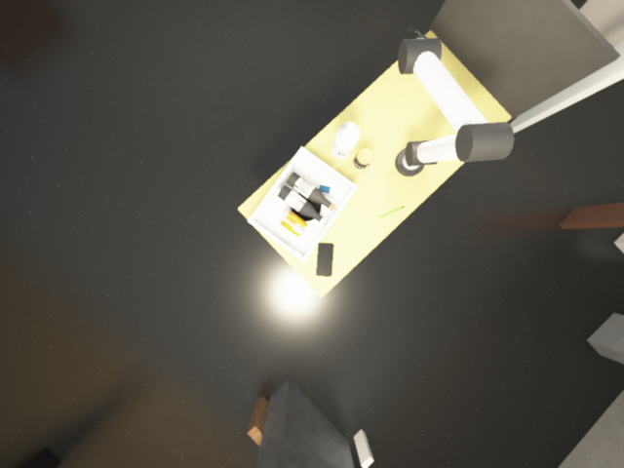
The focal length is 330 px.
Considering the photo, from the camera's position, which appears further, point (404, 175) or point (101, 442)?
point (101, 442)

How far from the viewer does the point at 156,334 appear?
7.329 feet

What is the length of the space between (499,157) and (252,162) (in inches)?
66.07

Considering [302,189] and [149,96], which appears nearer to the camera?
[302,189]

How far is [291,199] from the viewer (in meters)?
1.398

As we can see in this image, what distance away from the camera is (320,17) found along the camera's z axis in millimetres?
2304

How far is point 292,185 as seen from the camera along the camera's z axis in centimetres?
141.7

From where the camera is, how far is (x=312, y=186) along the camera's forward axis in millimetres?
1407

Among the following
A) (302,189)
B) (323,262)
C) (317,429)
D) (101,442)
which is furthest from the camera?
(101,442)

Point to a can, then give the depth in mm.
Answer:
(293,223), 1392 mm

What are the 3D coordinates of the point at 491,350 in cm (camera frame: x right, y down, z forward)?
(125.2, 81.1, 230.1)

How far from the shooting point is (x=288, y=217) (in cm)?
138.5

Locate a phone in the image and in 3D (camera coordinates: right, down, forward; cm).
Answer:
(325, 259), at (6.0, 11.7, 149.9)

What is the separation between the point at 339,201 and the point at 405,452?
1890 millimetres

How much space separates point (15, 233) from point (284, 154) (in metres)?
1.881

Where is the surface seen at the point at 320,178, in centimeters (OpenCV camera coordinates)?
(3.8, -25.2, 151.0)

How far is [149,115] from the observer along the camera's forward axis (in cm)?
225.7

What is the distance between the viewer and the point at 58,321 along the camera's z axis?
221.6cm

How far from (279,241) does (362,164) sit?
48.6 centimetres

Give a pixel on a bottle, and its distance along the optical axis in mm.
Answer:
(299, 204), 1399 mm
